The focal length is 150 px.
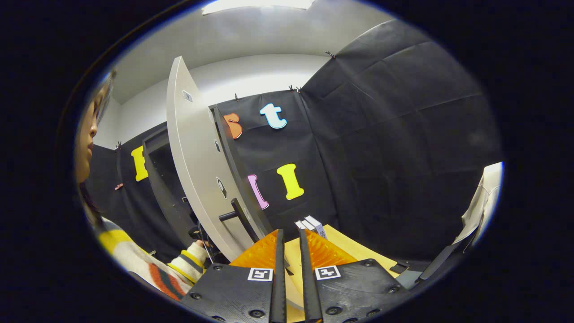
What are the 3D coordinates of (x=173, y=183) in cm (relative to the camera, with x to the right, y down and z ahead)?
(-53.7, 10.0, 51.5)

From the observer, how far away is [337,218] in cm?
112.2

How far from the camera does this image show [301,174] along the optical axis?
1.098 m

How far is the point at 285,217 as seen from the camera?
1015 mm

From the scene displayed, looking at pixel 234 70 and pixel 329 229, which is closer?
pixel 329 229

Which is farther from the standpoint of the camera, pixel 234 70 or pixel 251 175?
pixel 234 70

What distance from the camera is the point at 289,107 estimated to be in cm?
118.0

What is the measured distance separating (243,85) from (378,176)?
142.4 centimetres

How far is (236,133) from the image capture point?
1004 mm

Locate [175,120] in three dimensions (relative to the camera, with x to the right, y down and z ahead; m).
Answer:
(-0.130, -0.058, 0.120)

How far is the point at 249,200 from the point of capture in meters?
0.447

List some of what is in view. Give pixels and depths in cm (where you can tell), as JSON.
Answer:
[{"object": "open door", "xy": [197, 170]}, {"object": "door handle", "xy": [240, 215]}, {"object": "table", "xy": [354, 251], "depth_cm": 51.7}]

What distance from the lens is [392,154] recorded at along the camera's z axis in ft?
2.002

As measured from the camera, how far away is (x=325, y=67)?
0.814m

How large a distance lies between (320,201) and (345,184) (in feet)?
0.827

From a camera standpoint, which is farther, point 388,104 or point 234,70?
point 234,70

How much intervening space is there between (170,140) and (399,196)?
3.090ft

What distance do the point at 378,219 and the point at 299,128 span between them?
101.0 cm
